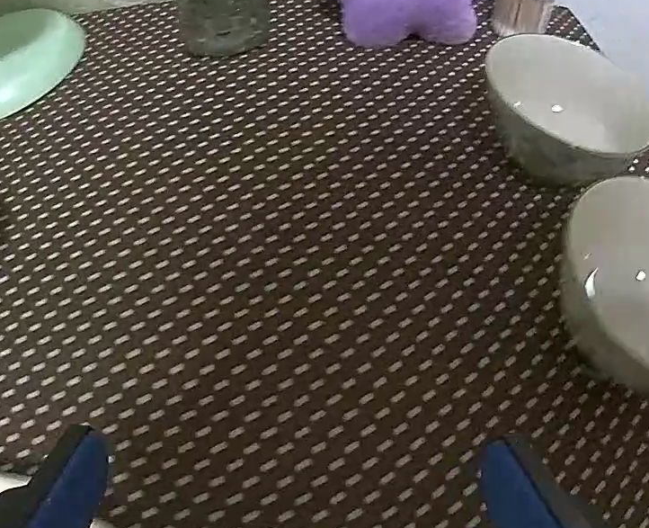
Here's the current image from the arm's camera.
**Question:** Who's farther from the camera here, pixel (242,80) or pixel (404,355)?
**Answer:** Pixel (242,80)

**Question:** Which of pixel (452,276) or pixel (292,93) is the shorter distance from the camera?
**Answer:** Pixel (452,276)

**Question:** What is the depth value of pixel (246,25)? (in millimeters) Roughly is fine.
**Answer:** 414 millimeters

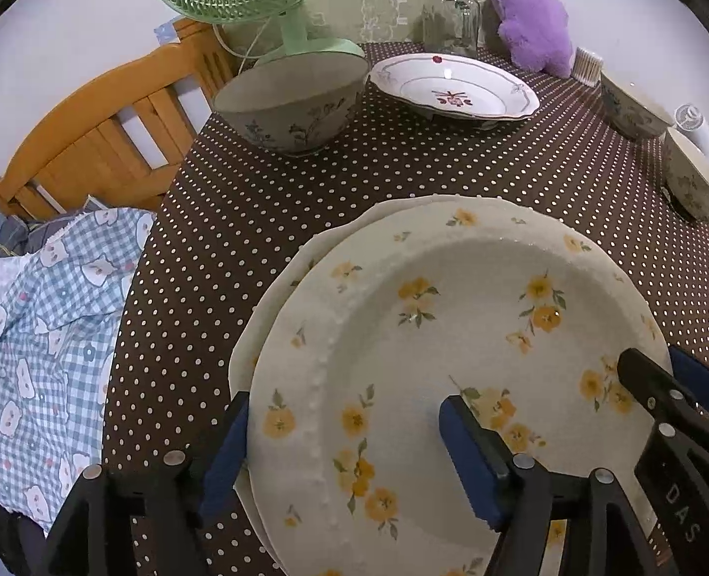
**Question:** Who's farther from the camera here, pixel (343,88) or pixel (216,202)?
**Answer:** Pixel (216,202)

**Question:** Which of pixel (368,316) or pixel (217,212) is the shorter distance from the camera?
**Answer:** Pixel (368,316)

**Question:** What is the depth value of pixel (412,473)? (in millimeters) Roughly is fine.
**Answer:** 107 millimeters

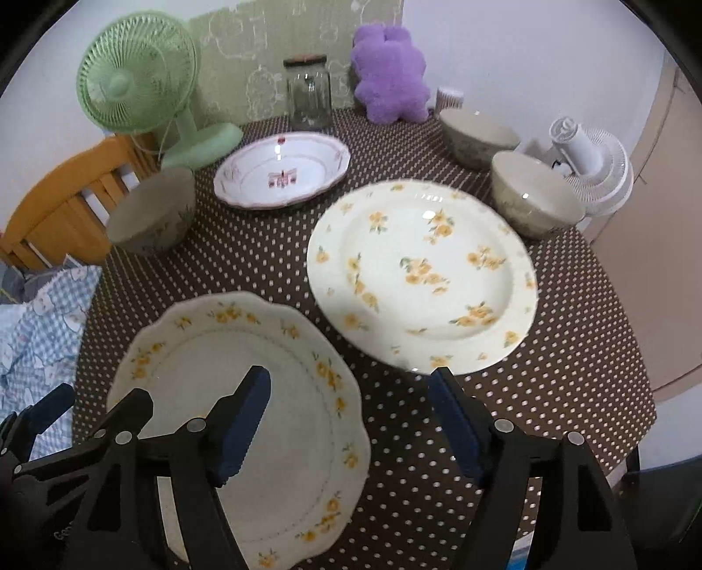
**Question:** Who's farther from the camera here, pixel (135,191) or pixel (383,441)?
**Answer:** Pixel (135,191)

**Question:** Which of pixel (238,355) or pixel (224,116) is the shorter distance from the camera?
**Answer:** Pixel (238,355)

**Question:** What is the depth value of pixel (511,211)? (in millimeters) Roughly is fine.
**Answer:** 231 millimeters

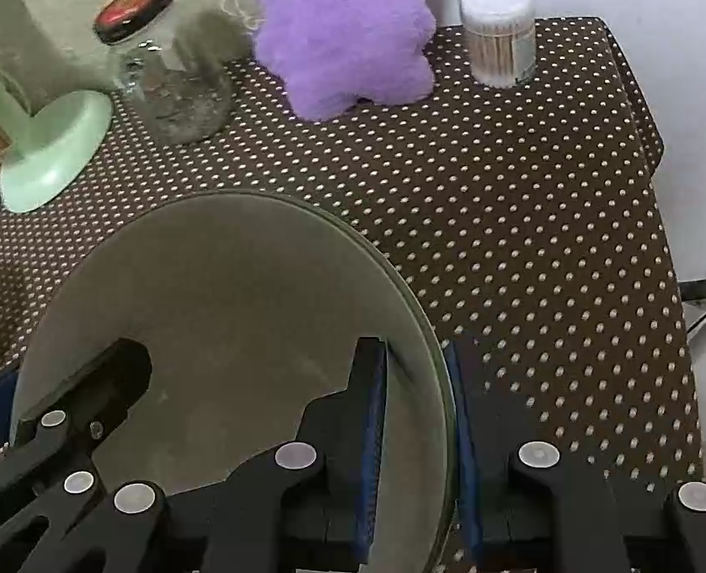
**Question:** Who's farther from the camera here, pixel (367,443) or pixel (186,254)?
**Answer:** Pixel (186,254)

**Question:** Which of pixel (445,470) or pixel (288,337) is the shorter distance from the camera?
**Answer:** Pixel (445,470)

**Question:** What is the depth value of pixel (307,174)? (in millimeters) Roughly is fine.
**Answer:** 384 millimeters

